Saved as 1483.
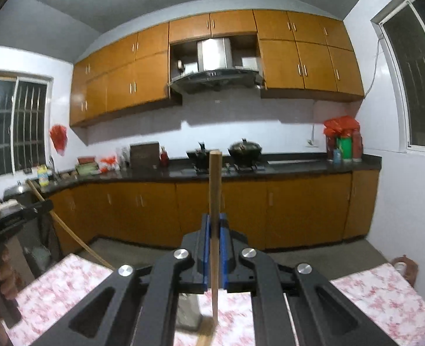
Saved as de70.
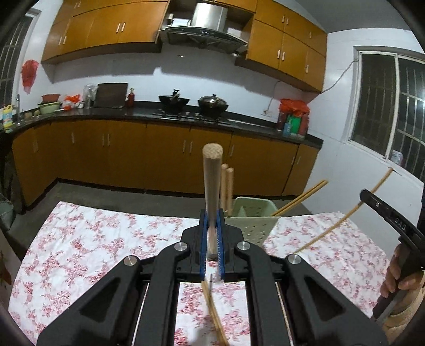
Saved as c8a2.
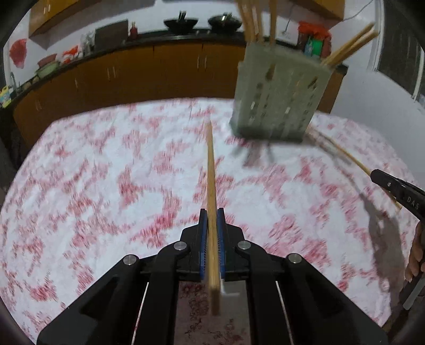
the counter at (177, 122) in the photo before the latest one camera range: 4 feet
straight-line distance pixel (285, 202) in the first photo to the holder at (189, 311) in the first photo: 4 feet
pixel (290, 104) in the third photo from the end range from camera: 6 feet
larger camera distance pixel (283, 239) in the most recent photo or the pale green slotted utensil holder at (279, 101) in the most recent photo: the pale green slotted utensil holder at (279, 101) in the most recent photo
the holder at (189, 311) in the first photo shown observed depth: 1 foot
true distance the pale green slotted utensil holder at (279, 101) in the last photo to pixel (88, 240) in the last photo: 1 foot
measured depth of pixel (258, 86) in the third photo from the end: 6 feet
